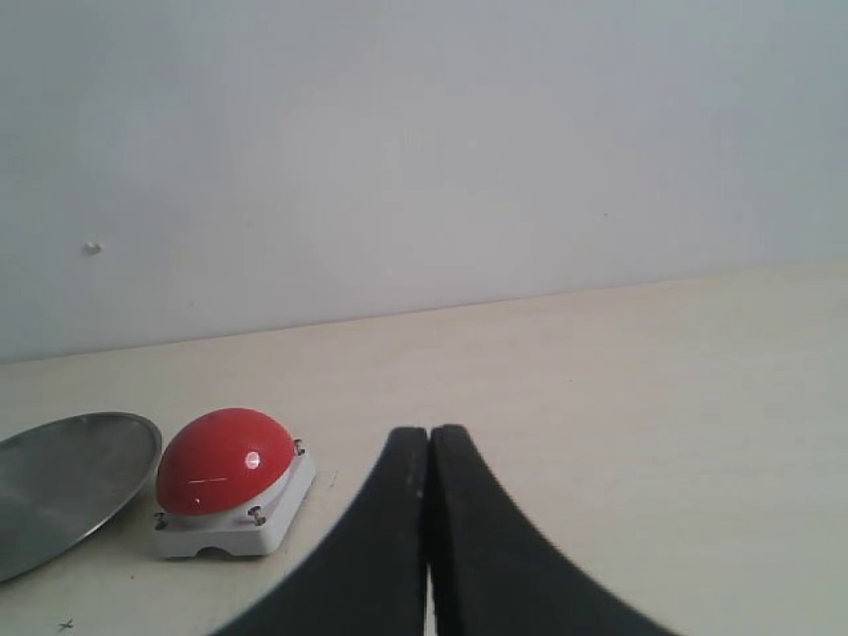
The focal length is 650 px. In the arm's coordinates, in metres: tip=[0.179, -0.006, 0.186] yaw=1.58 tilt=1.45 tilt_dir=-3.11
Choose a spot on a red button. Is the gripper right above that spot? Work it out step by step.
Red button: at (231, 453)
Spot straight below the gripper: below the picture
Gap right in the picture ~ -0.151 m
Gap up in the picture ~ 0.230 m
Picture right, in the arm's axes = (cos(yaw), sin(yaw)) = (cos(1.58), sin(1.58)) = (-0.009, 1.000)
Picture up, in the arm's axes = (-sin(yaw), cos(yaw)) = (-1.000, -0.009)
Move = gap right * picture right + gap up * picture up = -0.151 * (-0.009, 1.000) + 0.230 * (-1.000, -0.009) = (-0.229, -0.153) m
New position = tip + move = (0.179, -0.006) + (-0.229, -0.153) = (-0.050, -0.159) m
Distance to move = sqrt((-0.229)**2 + (-0.153)**2) = 0.275 m
Lined up (within 0.02 m)? 0.275 >= 0.02, so no
